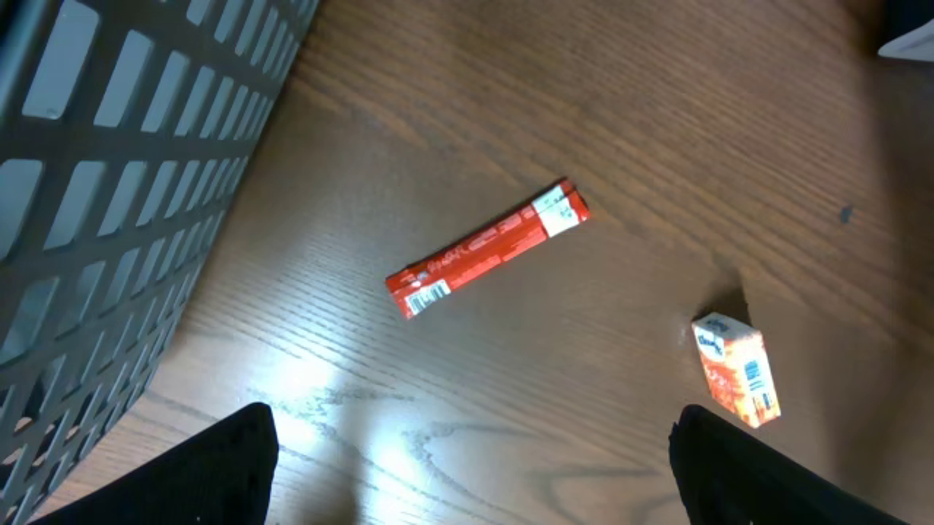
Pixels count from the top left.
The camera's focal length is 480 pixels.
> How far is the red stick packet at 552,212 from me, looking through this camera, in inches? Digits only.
13.9
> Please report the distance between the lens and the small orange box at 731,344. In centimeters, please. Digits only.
34.0
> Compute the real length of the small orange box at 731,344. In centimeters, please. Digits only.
8.6
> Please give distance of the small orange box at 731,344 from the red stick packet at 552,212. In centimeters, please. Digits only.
16.1
